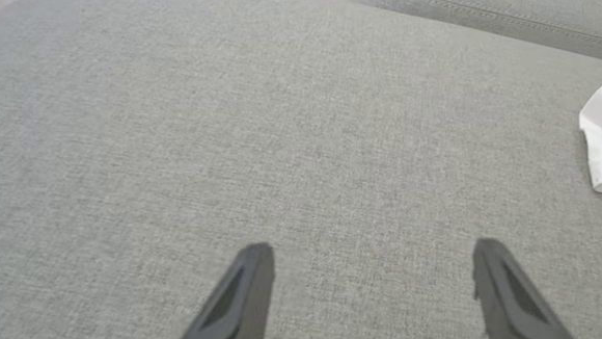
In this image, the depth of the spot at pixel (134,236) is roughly 0.200 metres.
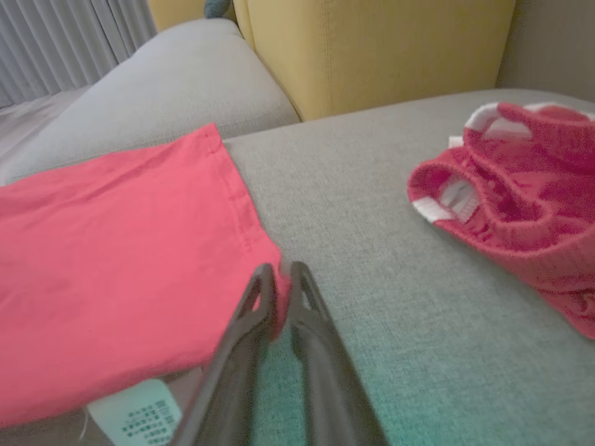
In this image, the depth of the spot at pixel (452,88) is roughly 0.506 metres.
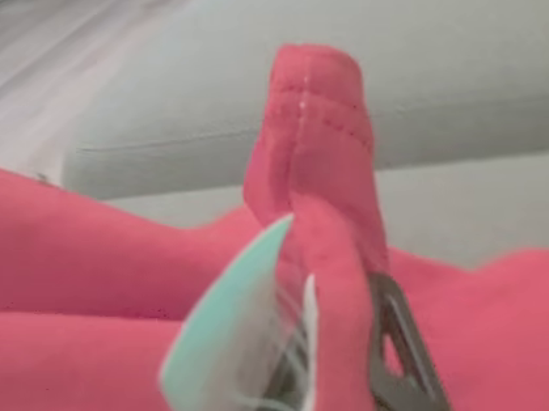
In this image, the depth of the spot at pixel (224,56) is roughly 0.609 metres.
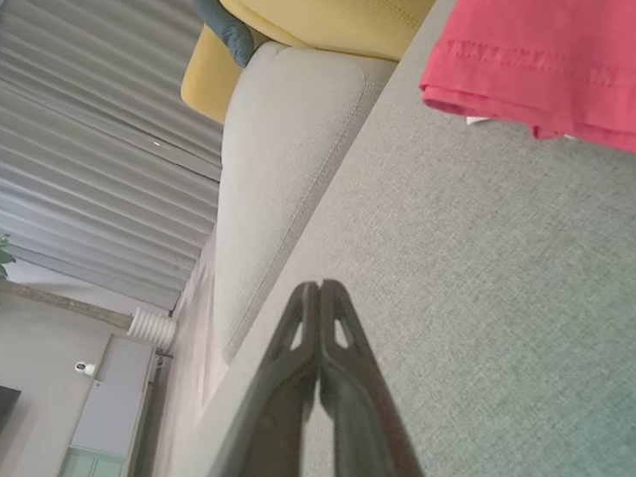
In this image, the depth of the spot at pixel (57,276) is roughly 3.825 metres.
